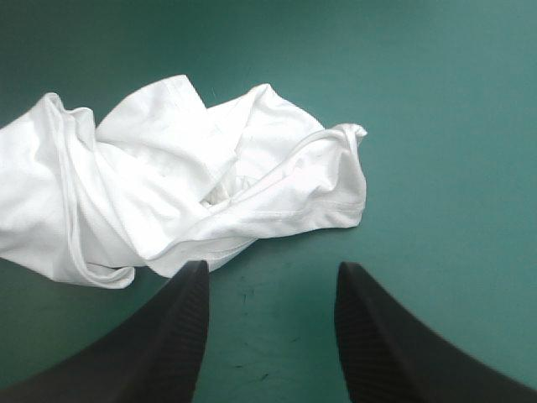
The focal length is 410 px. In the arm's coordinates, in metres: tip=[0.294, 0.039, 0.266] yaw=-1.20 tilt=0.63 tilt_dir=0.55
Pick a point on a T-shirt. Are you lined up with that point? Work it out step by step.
T-shirt: pixel (169, 193)
Spot straight below the gripper: (300, 292)
Error right in the image ≈ -0.087 m
Error up in the image ≈ 0.062 m
Image right, in the arm's axes = (cos(yaw), sin(yaw)) = (cos(-1.20), sin(-1.20)) = (0.362, -0.932)
Image up, in the arm's axes = (-sin(yaw), cos(yaw)) = (0.932, 0.362)
Move = error right * image right + error up * image up = -0.087 * (0.362, -0.932) + 0.062 * (0.932, 0.362) = (0.026, 0.104) m
Target = tip + move = (0.294, 0.039) + (0.026, 0.104) = (0.320, 0.143) m
Distance to move = sqrt(0.026^2 + 0.104^2) = 0.107 m
Lined up (within 0.02 m)? 0.107 >= 0.02, so no
